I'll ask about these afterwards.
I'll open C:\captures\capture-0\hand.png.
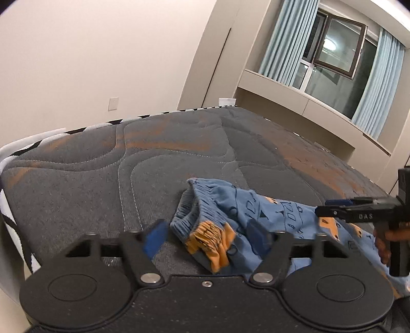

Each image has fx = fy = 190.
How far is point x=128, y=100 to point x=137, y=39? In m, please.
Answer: approx 0.501 m
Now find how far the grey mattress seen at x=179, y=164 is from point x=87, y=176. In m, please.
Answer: roughly 0.148 m
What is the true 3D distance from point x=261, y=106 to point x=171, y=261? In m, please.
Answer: Roughly 2.217 m.
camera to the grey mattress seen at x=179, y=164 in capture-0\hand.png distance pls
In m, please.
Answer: 0.308 m or so.
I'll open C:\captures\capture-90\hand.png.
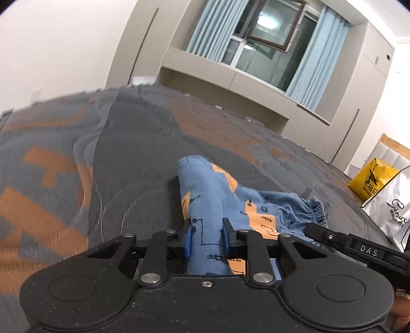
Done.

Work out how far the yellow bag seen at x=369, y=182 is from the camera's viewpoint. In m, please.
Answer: It's 0.758 m away.
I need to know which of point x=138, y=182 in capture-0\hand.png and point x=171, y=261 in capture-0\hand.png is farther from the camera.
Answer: Probably point x=138, y=182 in capture-0\hand.png.
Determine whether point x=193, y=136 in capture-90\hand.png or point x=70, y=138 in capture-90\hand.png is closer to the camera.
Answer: Point x=70, y=138 in capture-90\hand.png is closer.
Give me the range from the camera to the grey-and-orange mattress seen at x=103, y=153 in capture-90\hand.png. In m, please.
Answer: That's 0.274 m.
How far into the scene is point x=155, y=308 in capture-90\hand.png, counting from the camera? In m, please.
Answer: I'd estimate 0.047 m.
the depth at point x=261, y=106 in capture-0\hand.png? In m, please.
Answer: It's 2.076 m away.
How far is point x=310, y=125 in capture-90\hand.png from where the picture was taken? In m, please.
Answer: Maybe 1.755 m.
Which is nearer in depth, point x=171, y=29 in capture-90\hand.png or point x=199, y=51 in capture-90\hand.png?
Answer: point x=171, y=29 in capture-90\hand.png
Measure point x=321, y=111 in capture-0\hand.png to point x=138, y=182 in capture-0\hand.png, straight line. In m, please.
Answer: Straight line: 1.856 m.
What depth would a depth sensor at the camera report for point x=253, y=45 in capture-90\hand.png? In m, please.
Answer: That's 2.089 m.
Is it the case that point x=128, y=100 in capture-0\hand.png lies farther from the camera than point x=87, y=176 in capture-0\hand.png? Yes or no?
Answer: yes
